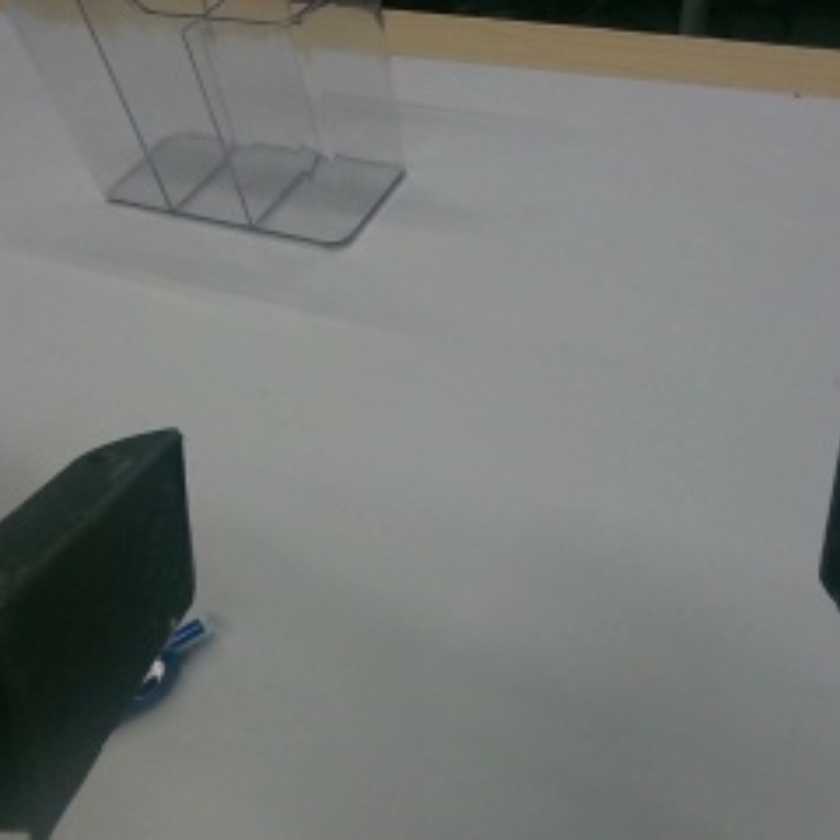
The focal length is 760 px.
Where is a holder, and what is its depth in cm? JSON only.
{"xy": [239, 106], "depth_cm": 25.9}
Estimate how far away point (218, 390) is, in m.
0.254
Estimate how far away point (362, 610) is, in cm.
19.8
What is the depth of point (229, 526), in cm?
21.9
